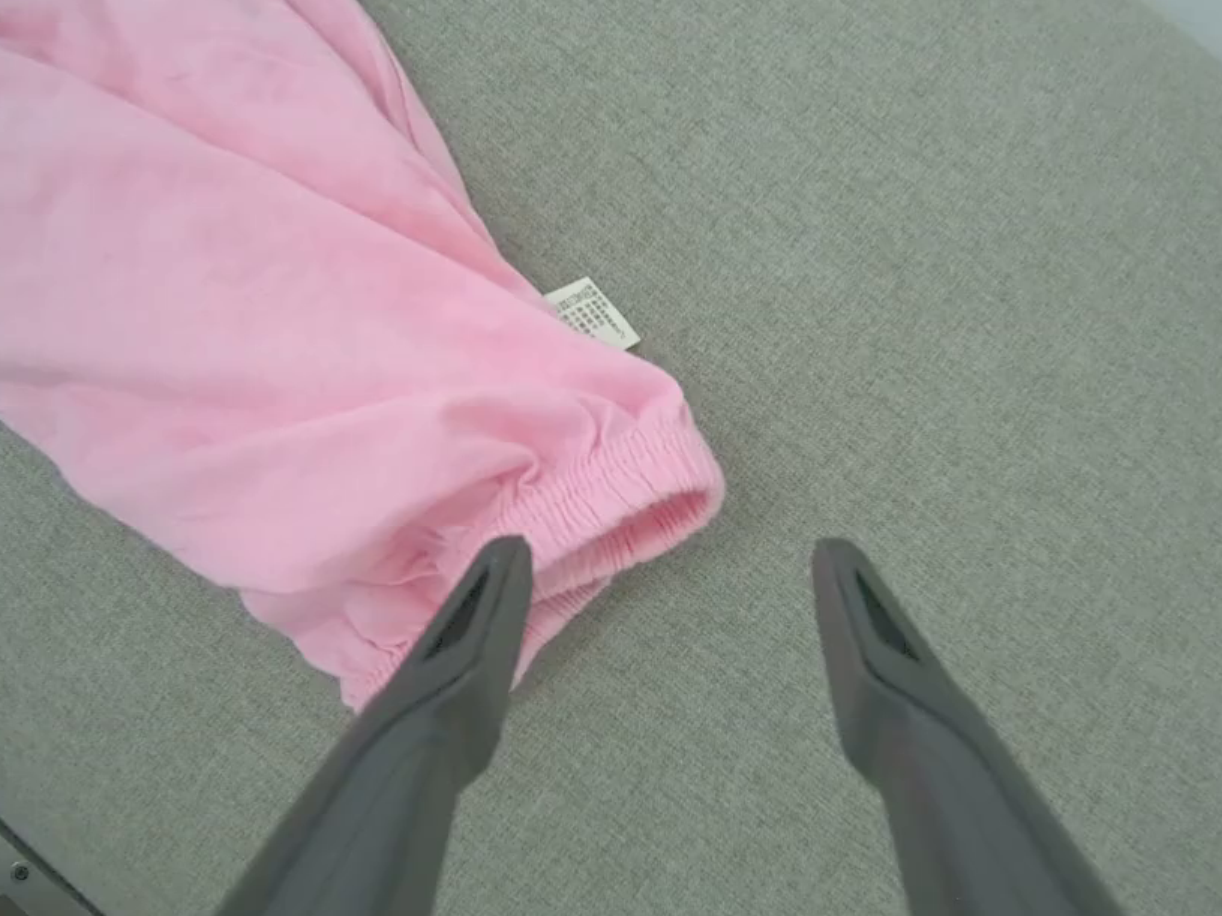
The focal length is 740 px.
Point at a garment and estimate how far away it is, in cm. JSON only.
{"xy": [119, 179], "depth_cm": 19.5}
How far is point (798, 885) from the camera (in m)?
0.211
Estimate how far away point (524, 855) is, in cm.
21.1
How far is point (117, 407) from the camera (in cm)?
19.5
